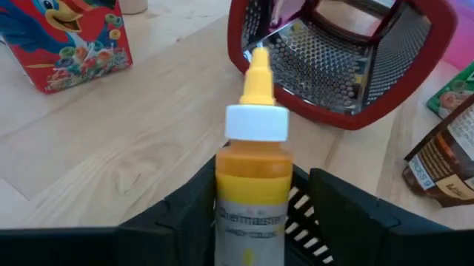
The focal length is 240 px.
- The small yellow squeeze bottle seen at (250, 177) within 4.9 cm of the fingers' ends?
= yep
